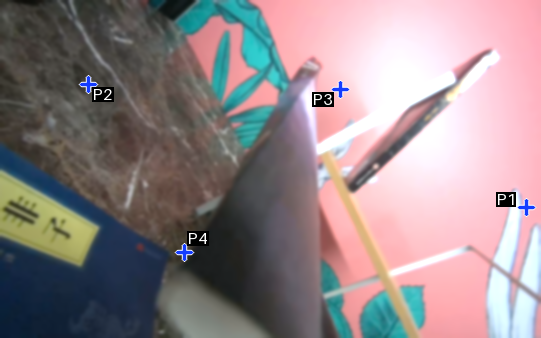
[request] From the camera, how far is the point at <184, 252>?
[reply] 28.8cm
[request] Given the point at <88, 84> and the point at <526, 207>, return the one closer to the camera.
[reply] The point at <88, 84>
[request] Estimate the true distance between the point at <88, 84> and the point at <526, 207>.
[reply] 86.9cm
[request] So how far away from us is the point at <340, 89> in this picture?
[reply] 54.8cm
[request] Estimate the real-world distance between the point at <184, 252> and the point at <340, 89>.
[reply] 47.7cm
